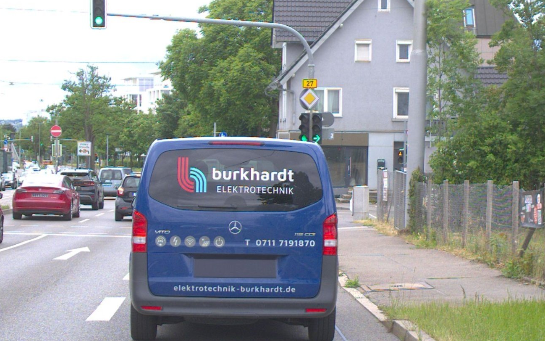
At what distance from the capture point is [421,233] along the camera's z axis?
32.6m

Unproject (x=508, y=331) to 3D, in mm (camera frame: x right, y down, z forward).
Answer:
(1958, 1328, 11960)

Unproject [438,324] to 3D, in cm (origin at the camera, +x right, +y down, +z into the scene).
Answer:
(153, 141, 1325)

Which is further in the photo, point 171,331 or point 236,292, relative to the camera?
point 171,331

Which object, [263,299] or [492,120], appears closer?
[263,299]

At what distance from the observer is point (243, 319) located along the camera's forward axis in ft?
38.9

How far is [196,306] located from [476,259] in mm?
12938

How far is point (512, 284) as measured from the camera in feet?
64.8

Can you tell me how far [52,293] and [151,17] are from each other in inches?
853

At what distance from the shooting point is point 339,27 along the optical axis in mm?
77924

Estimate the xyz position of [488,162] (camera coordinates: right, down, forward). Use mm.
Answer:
(4792, -165, 32127)

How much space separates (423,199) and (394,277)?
1184 centimetres

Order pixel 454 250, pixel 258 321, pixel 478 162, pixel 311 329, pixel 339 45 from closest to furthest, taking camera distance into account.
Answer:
pixel 258 321 → pixel 311 329 → pixel 454 250 → pixel 478 162 → pixel 339 45

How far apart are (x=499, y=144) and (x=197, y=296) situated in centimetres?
2115

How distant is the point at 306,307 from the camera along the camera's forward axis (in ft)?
39.2

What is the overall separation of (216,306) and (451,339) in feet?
6.72

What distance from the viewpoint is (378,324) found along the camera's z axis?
15.2 meters

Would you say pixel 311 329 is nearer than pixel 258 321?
No

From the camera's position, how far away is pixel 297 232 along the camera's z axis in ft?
39.2

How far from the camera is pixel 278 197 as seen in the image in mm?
11975

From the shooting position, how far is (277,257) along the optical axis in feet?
39.2

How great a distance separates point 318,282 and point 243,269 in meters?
0.65

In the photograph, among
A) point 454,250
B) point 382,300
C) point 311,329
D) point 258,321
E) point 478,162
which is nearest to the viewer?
point 258,321
